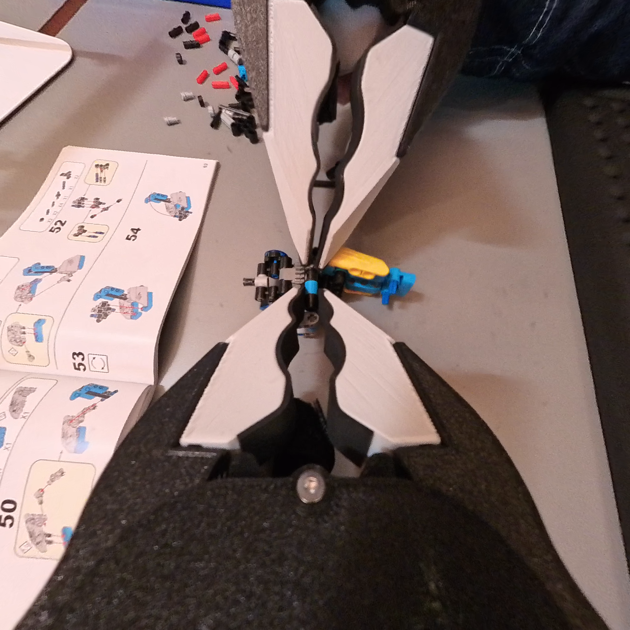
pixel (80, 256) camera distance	178 millimeters
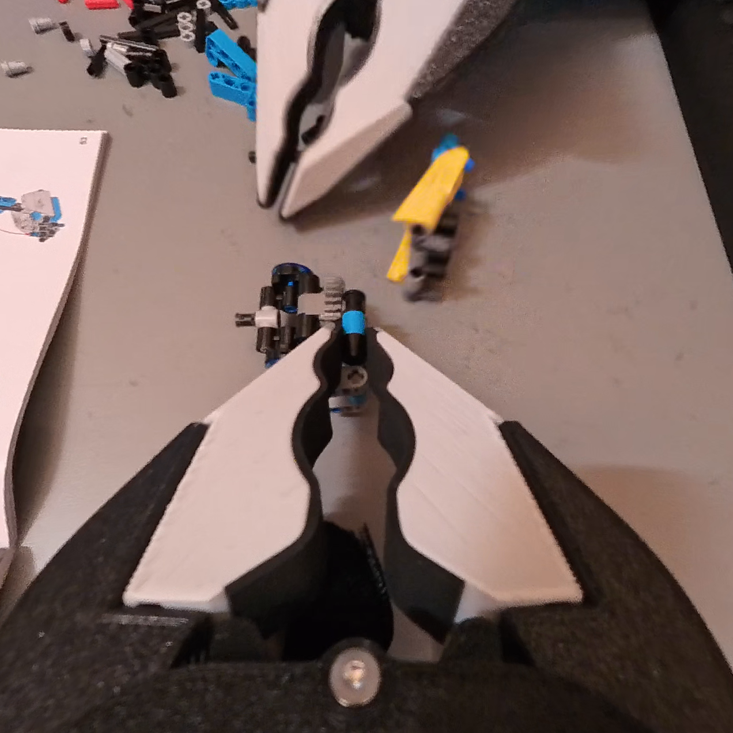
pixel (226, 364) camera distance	177 millimeters
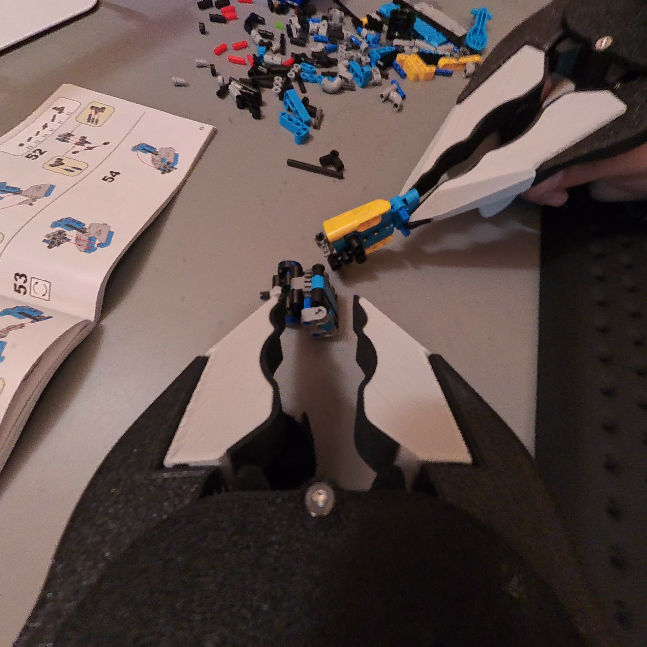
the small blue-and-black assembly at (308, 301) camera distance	158 millimeters
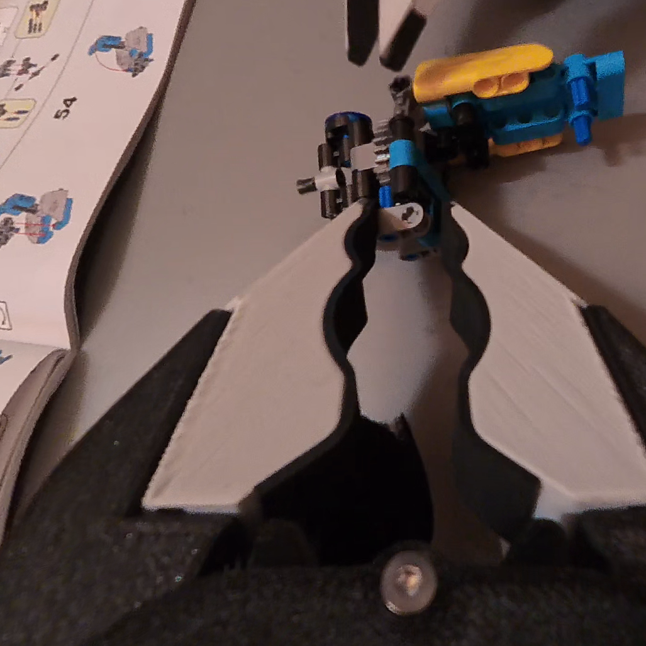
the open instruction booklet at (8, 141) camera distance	239 millimeters
